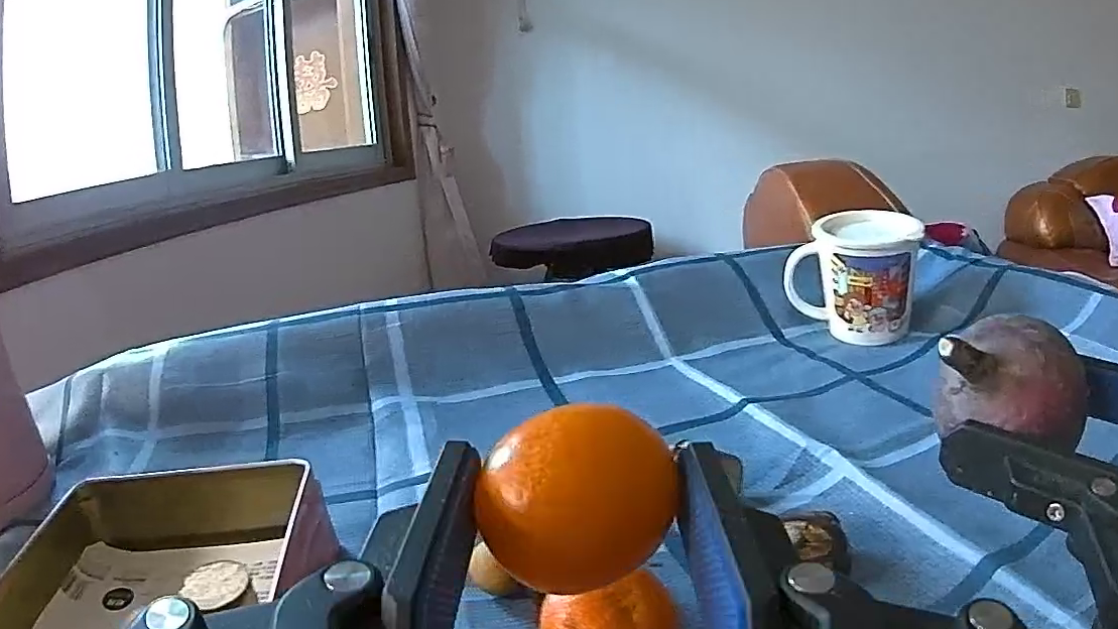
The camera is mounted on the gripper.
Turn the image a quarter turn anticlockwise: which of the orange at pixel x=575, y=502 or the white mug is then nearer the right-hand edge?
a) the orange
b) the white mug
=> a
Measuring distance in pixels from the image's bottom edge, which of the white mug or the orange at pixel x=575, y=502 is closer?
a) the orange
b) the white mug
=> a
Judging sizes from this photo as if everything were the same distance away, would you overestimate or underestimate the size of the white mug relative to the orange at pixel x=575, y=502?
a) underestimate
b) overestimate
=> a
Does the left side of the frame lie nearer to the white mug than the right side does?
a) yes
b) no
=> b
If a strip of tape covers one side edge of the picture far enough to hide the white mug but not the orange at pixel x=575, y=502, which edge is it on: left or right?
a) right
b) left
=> a
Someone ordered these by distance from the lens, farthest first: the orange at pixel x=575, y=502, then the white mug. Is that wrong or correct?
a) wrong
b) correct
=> a
